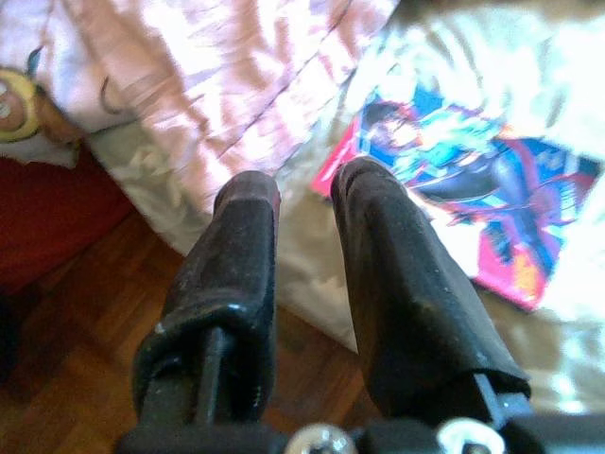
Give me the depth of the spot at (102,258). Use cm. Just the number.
80.3
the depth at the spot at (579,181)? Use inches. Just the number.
12.3
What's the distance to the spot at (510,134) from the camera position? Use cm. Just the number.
33.5
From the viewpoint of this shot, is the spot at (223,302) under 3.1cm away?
No
